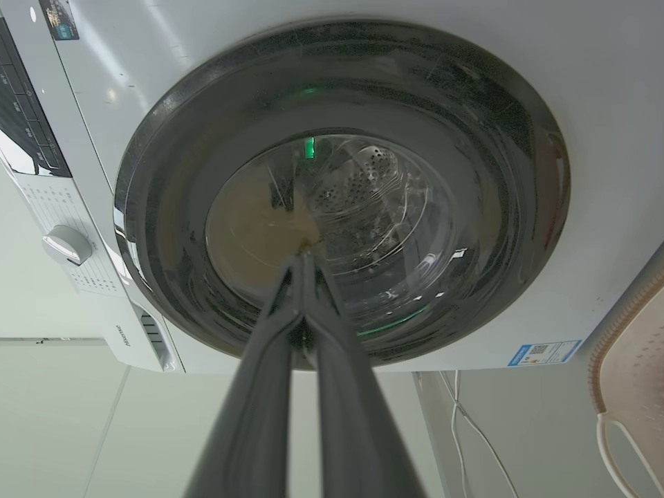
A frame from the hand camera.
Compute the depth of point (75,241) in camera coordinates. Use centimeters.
roughly 41.3 centimeters
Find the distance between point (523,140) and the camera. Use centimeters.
roughly 32.2 centimeters
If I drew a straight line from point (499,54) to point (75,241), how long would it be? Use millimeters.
roughly 520 millimeters
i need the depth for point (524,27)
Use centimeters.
roughly 30.2 centimeters
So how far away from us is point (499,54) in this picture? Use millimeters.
roughly 312 millimeters
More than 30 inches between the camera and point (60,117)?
nope
